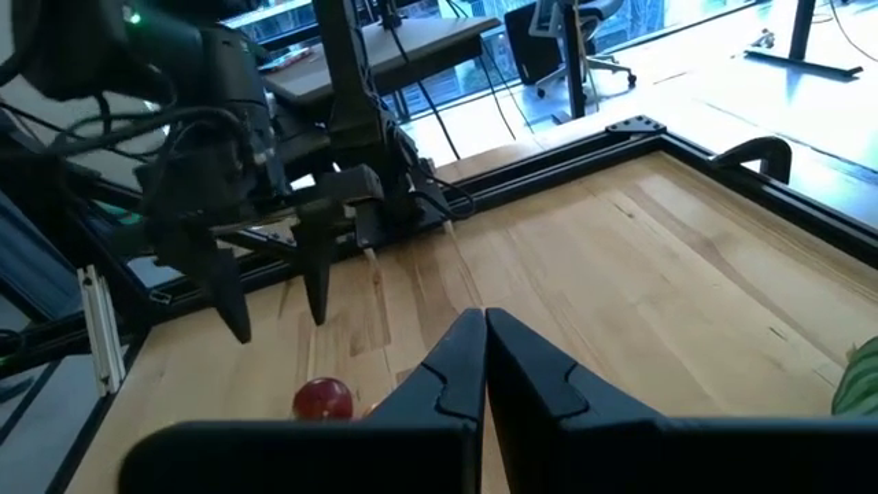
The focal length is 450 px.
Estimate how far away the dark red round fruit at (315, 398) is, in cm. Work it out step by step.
Actual size ≈ 4.6 cm
Opposite edges: (294, 398), (351, 398)
Size in pixels = 351 − 294 = 57 px
Distance from the camera = focal length × actual size / size in pixels = 450 × 4.6 / 57 = 36.3 cm
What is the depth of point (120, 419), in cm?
45.2
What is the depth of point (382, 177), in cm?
54.1
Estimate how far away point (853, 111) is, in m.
2.08
